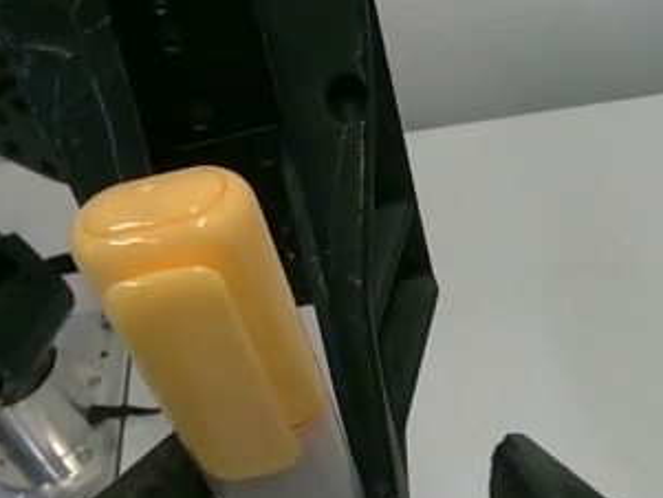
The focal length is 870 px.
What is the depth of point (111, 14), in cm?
15.7
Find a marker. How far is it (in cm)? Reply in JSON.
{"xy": [175, 247], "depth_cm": 9.7}
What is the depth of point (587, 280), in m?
0.622
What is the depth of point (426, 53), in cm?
80.5
